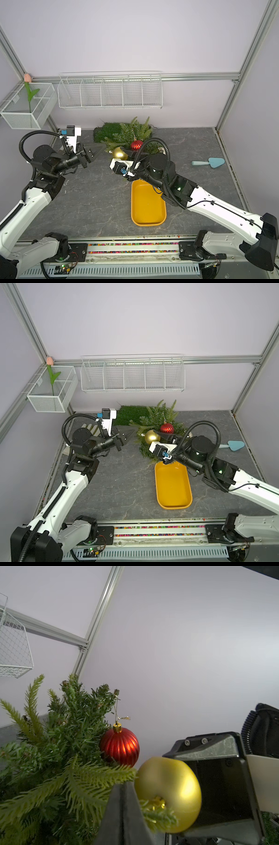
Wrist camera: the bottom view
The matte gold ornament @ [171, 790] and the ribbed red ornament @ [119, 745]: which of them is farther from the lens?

the ribbed red ornament

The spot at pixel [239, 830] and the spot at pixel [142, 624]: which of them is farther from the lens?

the spot at pixel [142, 624]

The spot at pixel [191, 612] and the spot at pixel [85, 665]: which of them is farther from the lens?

the spot at pixel [85, 665]

